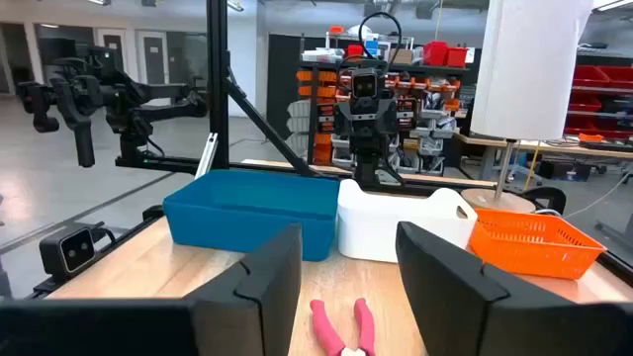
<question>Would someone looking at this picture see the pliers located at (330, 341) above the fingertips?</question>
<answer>no</answer>
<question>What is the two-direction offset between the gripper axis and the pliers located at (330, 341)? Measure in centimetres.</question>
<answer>right 0.1; down 19.1</answer>
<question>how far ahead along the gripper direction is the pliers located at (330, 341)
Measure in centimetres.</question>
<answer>12.9</answer>
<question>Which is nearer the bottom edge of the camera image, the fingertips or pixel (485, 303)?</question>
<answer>pixel (485, 303)</answer>
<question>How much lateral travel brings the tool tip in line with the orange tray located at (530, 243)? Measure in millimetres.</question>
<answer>right 273</answer>
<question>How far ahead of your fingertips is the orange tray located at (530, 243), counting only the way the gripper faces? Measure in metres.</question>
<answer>0.272</answer>
